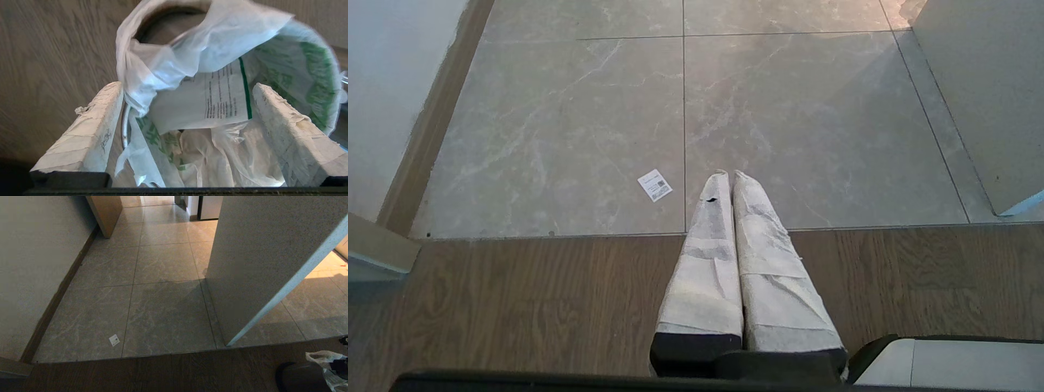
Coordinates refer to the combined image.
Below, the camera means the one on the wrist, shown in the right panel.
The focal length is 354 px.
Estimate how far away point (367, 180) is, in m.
0.706
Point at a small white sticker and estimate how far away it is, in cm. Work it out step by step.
Location: (655, 185)
Edge pixels: (647, 173), (663, 197)
Apparent span = sqrt((663 - 647)^2 + (197 - 173)^2) = 29 px
True span ≈ 7.1 cm
Depth = focal length * true span / apparent span = 354 * 7.1 / 29 = 86.7 cm
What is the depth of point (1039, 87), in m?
0.664
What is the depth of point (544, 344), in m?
0.668
